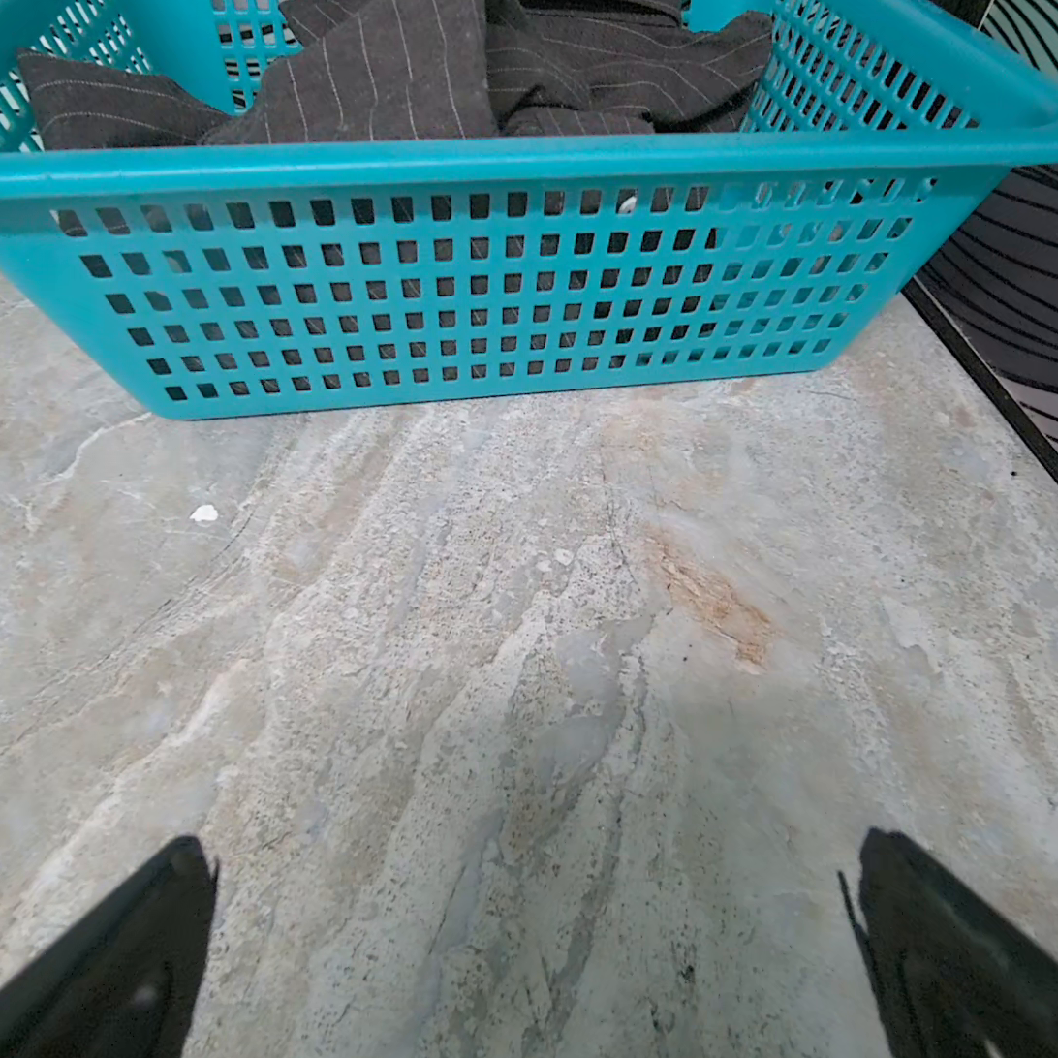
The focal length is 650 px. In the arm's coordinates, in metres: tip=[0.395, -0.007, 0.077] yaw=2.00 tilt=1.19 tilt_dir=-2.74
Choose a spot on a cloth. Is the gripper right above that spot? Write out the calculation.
Cloth: pixel (470, 31)
Spot straight below the gripper: (501, 959)
Offset right in the picture ~ -0.020 m
Offset up in the picture ~ 0.231 m
Picture right, in the arm's axes = (cos(yaw), sin(yaw)) = (cos(2.00), sin(2.00)) = (-0.416, 0.909)
Picture up, in the arm's axes = (-sin(yaw), cos(yaw)) = (-0.909, -0.416)
Move = offset right * picture right + offset up * picture up = -0.020 * (-0.416, 0.909) + 0.231 * (-0.909, -0.416) = (-0.202, -0.114) m
New position = tip + move = (0.395, -0.007) + (-0.202, -0.114) = (0.193, -0.121) m
Length of the move = sqrt((-0.202)**2 + (-0.114)**2) = 0.232 m
Lined up (within 0.02 m)? 0.232 >= 0.02, so no
